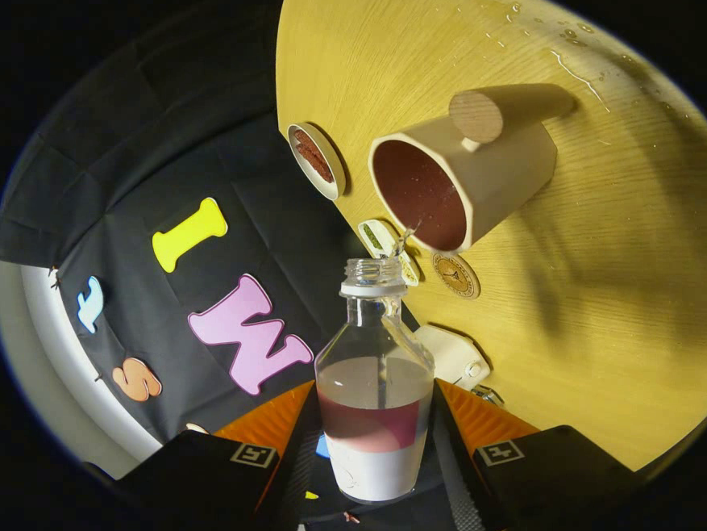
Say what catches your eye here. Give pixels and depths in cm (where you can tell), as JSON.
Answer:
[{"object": "wooden bench", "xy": [622, 301]}, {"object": "small round gold-printed coaster", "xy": [455, 275], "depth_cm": 38.6}, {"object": "clear uncapped bottle", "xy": [374, 390]}, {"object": "beige cup", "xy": [461, 176]}, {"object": "small round dish", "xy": [316, 160], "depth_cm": 53.1}]

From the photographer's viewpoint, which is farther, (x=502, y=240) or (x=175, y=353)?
(x=175, y=353)

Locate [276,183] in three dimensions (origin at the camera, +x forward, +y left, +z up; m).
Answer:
(0.768, 0.243, 0.293)

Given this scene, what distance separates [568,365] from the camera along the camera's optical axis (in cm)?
25.1

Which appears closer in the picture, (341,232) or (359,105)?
(359,105)

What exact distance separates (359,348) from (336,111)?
0.429 metres

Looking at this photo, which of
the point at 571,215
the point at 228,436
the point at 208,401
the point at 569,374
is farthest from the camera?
the point at 208,401

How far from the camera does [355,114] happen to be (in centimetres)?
34.0

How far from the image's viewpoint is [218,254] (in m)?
0.729

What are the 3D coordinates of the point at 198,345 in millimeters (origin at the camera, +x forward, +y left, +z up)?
(695, 496, -277)

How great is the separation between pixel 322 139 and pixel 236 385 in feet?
2.628

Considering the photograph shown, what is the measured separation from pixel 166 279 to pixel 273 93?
2.662ft

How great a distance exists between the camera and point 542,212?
19.2cm

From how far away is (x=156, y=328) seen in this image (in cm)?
68.5

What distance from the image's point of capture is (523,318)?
0.985 ft

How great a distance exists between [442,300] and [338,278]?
1.125 ft

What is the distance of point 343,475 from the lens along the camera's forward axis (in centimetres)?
10.8

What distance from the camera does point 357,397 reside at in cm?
10.1
